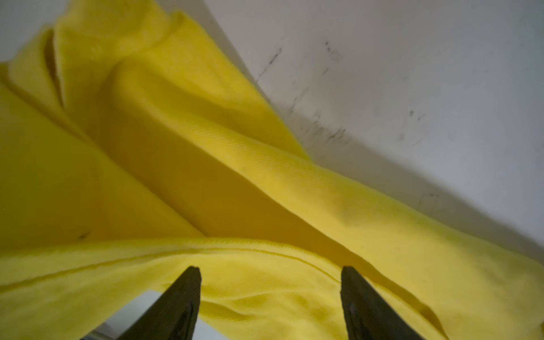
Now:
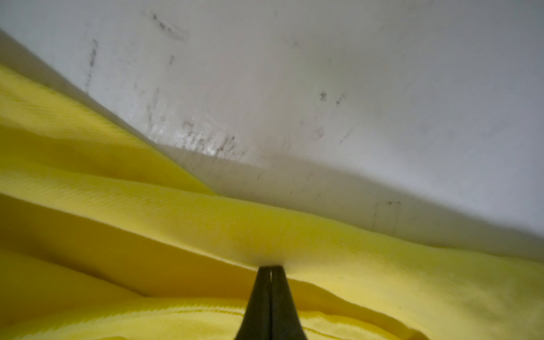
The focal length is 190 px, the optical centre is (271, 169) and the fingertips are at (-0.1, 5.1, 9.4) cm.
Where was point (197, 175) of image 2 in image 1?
[308, 152]
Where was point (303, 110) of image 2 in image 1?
[396, 119]
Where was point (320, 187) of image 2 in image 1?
[389, 175]
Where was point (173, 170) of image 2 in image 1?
[294, 144]
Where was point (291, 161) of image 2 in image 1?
[376, 153]
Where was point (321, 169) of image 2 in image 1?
[394, 163]
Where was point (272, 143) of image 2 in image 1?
[368, 138]
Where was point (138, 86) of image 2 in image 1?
[295, 83]
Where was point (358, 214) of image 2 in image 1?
[409, 200]
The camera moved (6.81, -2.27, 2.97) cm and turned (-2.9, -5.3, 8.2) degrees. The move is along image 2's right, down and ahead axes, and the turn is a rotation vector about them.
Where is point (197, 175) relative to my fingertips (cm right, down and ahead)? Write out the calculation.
Same point in image 1: (308, 152)
Lens distortion: small
Corrected for the turn = (308, 152) rotated by (2.9, 5.3, -8.2) degrees = (323, 135)
Disparity in x = 323 - 197 = 126 px
Pixels from centre = 323 - 271 = 52 px
Depth = (focal length * move right - pixels from centre * move ahead) / disparity = (190 * 6.81 - 52 * 2.97) / 126 = (1293.9 - 154.44) / 126 = 1139.46 / 126 = 9.0 cm
Right of the camera = (x - centre x) * depth / focal length = (197 - 271) * 9.0 / 190 = -3.5 cm
Down from the camera = (y - centre y) * depth / focal length = (175 - 169) * 9.0 / 190 = 0.3 cm
From the fingertips = (right, down, depth) - fingertips = (-3.5, 0.3, 9.0) - (-0.1, 5.1, 9.4) = (-3.4, -4.8, -0.4) cm
Between the fingers? no
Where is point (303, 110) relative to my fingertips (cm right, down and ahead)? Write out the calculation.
Same point in image 1: (396, 119)
Lens distortion: small
Corrected for the turn = (396, 119) rotated by (2.9, 5.3, -8.2) degrees = (415, 84)
Disparity in x = 415 - 303 = 112 px
Pixels from centre = 415 - 271 = 144 px
Depth = (focal length * move right - pixels from centre * move ahead) / disparity = (190 * 6.81 - 144 * 2.97) / 112 = (1293.9 - 427.68) / 112 = 866.22 / 112 = 7.7 cm
Right of the camera = (x - centre x) * depth / focal length = (303 - 271) * 7.7 / 190 = 1.3 cm
Down from the camera = (y - centre y) * depth / focal length = (110 - 169) * 7.7 / 190 = -2.4 cm
From the fingertips = (right, down, depth) - fingertips = (1.3, -2.4, 7.7) - (-0.1, 5.1, 9.4) = (1.4, -7.5, -1.7) cm
Between the fingers? no
